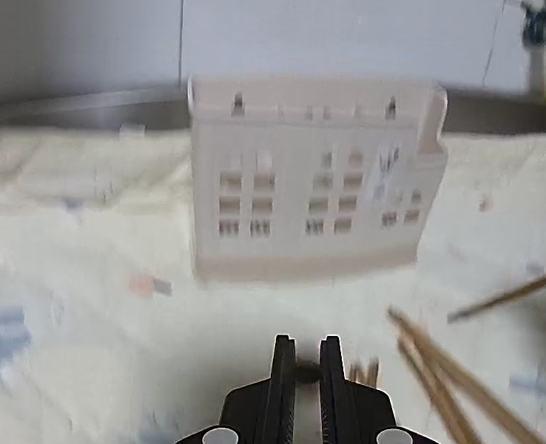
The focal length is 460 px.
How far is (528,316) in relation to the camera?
1.117ft

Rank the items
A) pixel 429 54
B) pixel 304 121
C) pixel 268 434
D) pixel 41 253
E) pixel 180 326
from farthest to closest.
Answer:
pixel 429 54, pixel 41 253, pixel 180 326, pixel 304 121, pixel 268 434

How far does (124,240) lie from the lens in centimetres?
36.5

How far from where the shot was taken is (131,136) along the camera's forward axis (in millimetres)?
351

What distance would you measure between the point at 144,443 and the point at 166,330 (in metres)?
0.088

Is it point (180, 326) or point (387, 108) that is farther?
point (387, 108)

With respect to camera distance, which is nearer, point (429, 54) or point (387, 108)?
point (387, 108)

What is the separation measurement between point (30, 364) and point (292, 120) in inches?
9.24

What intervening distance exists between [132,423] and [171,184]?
0.203 meters

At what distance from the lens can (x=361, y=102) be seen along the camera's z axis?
1.118 ft

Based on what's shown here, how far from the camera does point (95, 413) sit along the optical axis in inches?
9.75

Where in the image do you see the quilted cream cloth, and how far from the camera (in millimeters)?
(68, 320), 299 millimeters

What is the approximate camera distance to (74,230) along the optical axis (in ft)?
1.174

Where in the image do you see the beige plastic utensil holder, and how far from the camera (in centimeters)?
(312, 179), 30.1 centimeters

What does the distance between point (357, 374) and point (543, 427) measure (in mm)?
142

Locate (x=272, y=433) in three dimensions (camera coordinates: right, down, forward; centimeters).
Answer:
(-0.1, 3.9, 7.9)

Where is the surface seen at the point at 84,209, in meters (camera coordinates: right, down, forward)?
(-0.162, -0.012, 0.368)

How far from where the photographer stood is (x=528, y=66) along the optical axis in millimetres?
463

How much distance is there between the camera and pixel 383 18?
0.391 m
